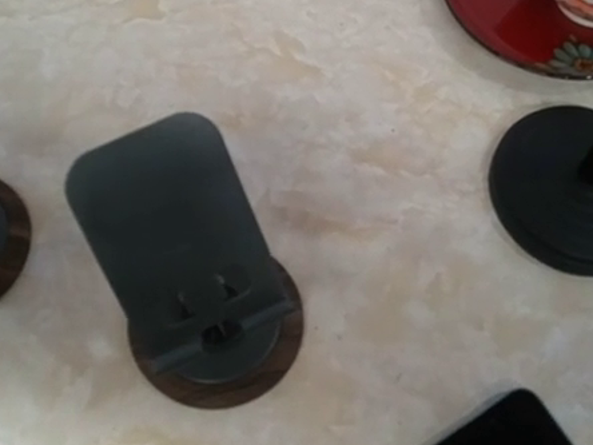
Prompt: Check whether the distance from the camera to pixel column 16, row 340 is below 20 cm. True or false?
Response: false

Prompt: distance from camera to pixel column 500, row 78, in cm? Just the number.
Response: 43.8

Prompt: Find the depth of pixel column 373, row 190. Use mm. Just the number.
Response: 400

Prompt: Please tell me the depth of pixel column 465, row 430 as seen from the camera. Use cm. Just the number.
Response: 32.8

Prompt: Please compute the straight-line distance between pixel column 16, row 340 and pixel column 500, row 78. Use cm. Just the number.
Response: 34.1

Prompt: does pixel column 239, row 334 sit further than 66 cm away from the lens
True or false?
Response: false

